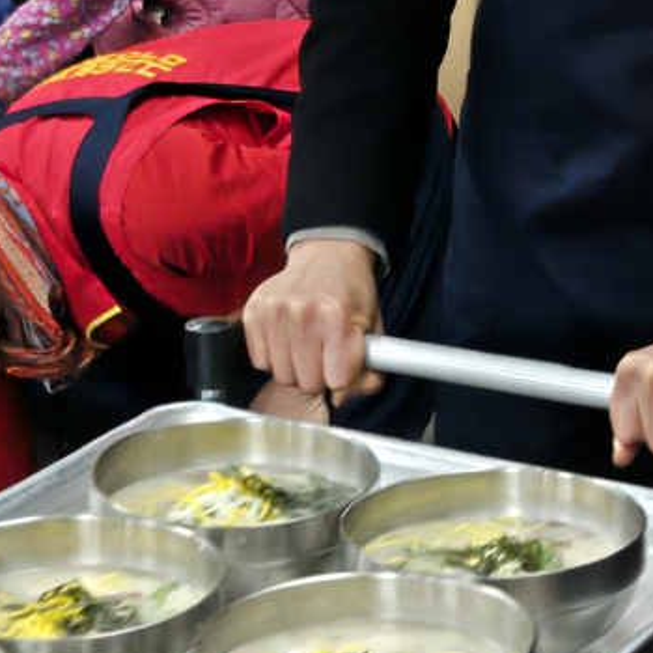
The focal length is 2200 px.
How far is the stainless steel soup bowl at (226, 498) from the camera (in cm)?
128.3
